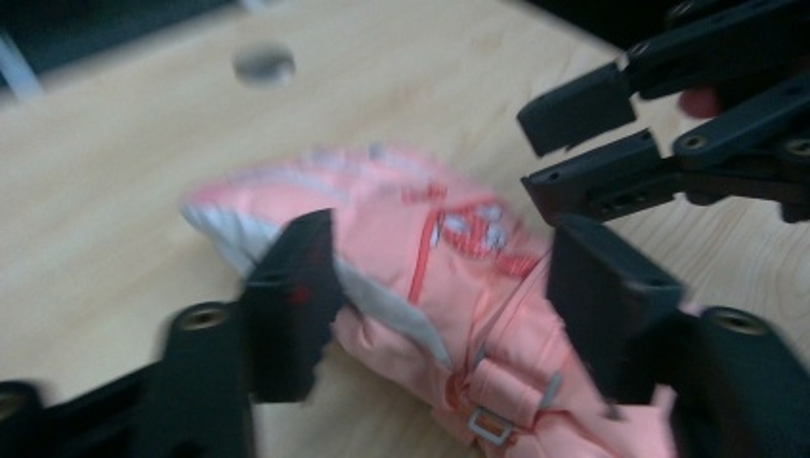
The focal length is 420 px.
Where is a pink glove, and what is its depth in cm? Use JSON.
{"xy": [451, 325], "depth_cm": 14.8}
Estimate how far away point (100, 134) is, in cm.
26.6
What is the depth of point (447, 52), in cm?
33.7
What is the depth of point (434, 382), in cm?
15.8
